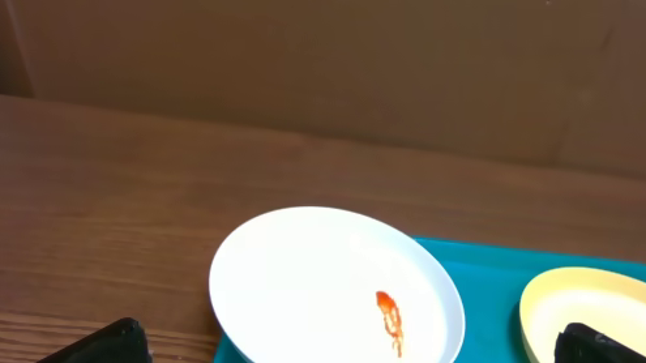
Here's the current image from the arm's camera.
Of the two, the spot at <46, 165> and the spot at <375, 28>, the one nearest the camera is the spot at <46, 165>.
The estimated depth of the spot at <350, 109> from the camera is 0.604 m.
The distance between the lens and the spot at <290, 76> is 0.588 m.
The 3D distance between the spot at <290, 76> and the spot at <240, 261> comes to 0.336 m.
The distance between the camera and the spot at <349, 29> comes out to 0.548 m.
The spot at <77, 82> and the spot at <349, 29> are 0.393 m apart.
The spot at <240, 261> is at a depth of 0.321 m.
